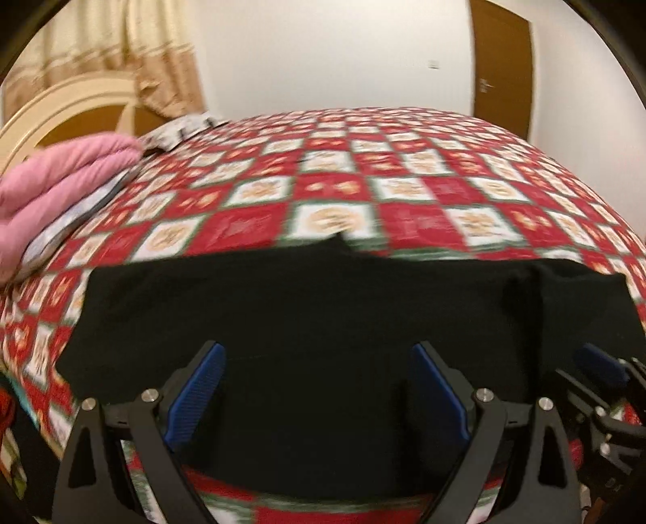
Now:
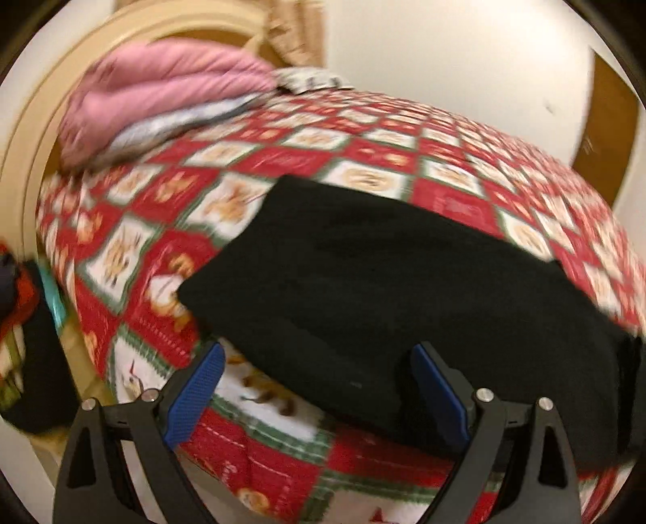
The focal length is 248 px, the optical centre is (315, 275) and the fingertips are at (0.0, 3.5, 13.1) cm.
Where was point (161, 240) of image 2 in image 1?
[55, 336]
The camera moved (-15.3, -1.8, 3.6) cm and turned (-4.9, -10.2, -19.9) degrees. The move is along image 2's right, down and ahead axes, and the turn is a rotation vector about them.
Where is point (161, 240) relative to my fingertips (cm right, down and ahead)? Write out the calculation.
Same point in image 1: (55, 336)
Lens distortion: too large to triangulate
Estimated depth ≈ 18.1 cm
Right of the camera ≈ -13.2 cm
Down from the camera ≈ -3.0 cm
From the fingertips = (right, down, depth) - fingertips = (-13.2, -3.0, 18.1) - (0.0, 3.5, 13.1) = (-13.2, -6.5, 5.0) cm
Between the fingers? no
